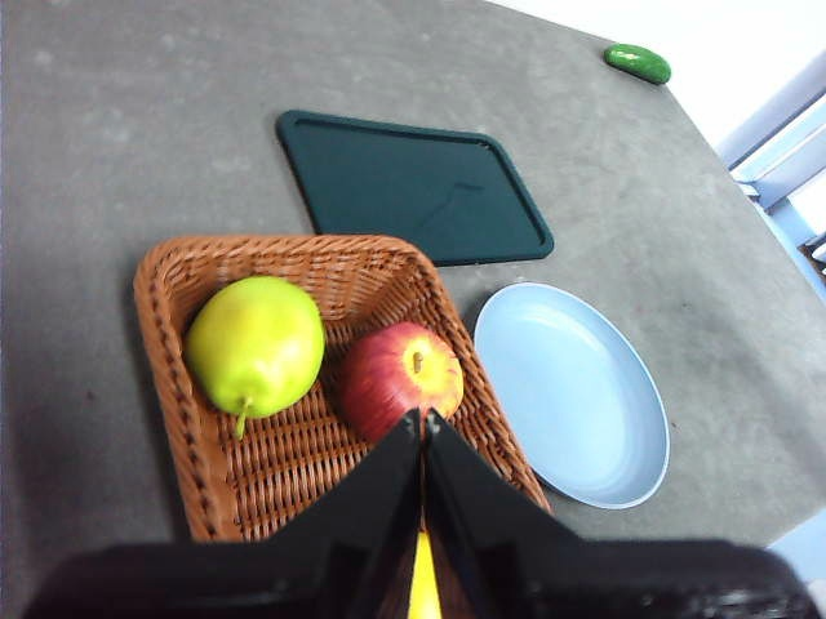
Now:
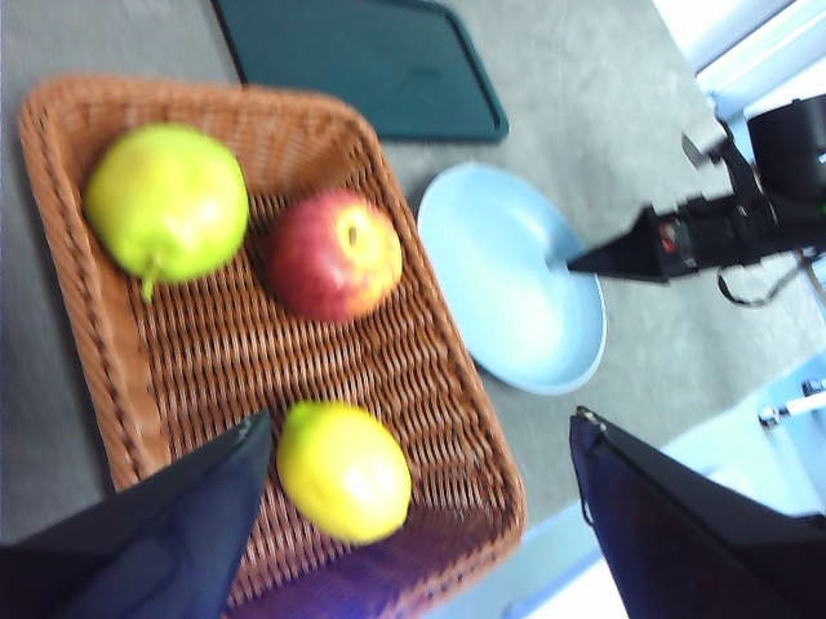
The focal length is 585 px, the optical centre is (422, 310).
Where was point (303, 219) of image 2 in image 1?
[373, 351]
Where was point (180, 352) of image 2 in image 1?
[262, 483]
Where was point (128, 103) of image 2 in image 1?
[222, 257]
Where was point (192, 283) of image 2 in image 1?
[274, 415]
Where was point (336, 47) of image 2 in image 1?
[393, 185]
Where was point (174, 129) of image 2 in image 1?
[264, 281]
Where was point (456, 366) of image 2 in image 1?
[520, 485]
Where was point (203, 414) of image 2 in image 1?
hidden
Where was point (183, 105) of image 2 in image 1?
[268, 252]
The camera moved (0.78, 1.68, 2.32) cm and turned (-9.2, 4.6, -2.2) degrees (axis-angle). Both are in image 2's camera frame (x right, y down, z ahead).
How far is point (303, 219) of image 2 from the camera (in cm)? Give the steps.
In image 1: (373, 351)
Lens distortion: small
Corrected for the turn = (373, 351) rotated by (9.2, -4.6, 2.2) degrees = (325, 254)
Disparity in y = 254 - 219 = 35 px
Pixels from centre = 254 - 310 = -56 px
Depth = (focal length × move down - pixels from centre × move ahead) / disparity = (585 × 1.68 - (-56) × 2.32) / 35 = (982.8 - (-129.92)) / 35 = 1112.72 / 35 = 31.8 cm
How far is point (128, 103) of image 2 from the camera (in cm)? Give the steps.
In image 1: (222, 257)
Lens distortion: small
Corrected for the turn = (222, 257) rotated by (9.2, -4.6, 2.2) degrees = (165, 148)
Disparity in y = 148 - 103 = 45 px
Pixels from centre = 148 - 310 = -162 px
Depth = (focal length × move down - pixels from centre × move ahead) / disparity = (585 × 1.68 - (-162) × 2.32) / 45 = (982.8 - (-375.84)) / 45 = 1358.64 / 45 = 30.2 cm
